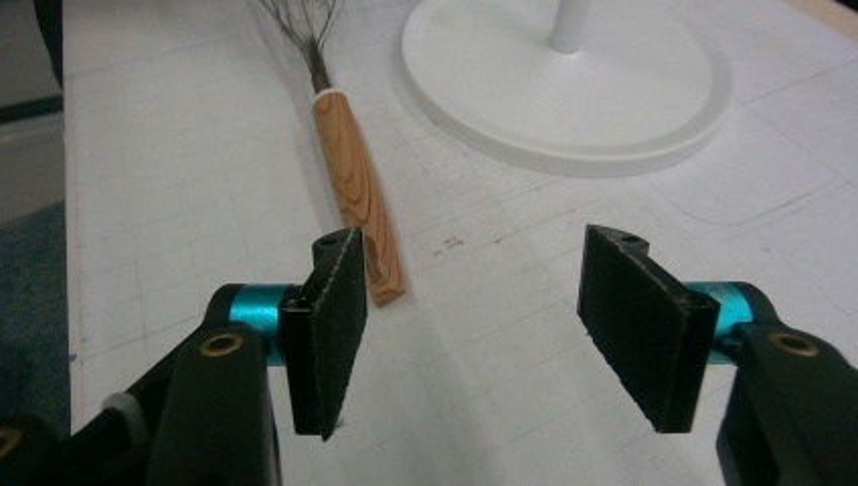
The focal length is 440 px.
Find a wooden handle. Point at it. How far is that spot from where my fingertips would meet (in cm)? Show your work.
Where the fingertips would meet: at (463, 268), depth ≈ 11.2 cm
Wooden handle: at (349, 173), depth ≈ 20.1 cm
Forward = object depth − fingertip depth = 20.1 − 11.2 = 8.9 cm
Right of the fingertips ≈ -4.5 cm
Down from the fingertips ≈ -3.8 cm
Straight-line distance = √(forward² + right² + down²) = √(8.9² + (-4.5)² + (-3.8)²) = 10.7 cm
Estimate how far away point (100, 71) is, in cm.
27.3
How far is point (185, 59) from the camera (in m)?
0.281
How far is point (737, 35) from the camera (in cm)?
31.1
